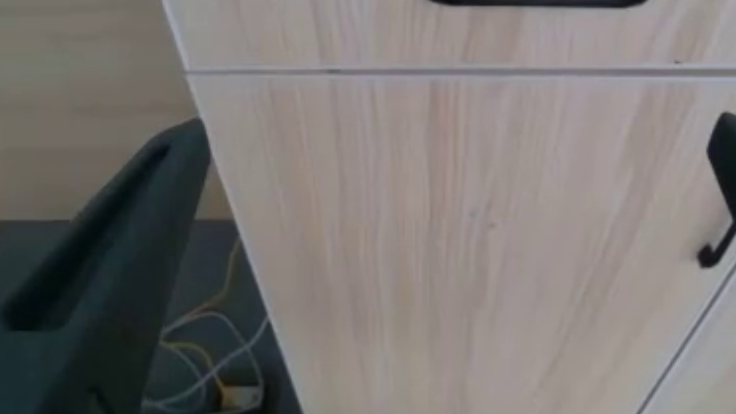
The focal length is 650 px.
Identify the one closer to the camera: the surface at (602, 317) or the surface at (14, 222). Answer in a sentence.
It's the surface at (602, 317).
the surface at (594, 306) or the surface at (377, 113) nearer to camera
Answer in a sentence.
Pretty sure it's the surface at (377, 113).
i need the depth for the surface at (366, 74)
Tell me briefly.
Somewhere near 414 millimetres.
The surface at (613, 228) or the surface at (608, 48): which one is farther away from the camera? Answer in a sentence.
The surface at (613, 228) is deeper.
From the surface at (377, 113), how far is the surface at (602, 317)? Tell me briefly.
Looks like 430 millimetres.
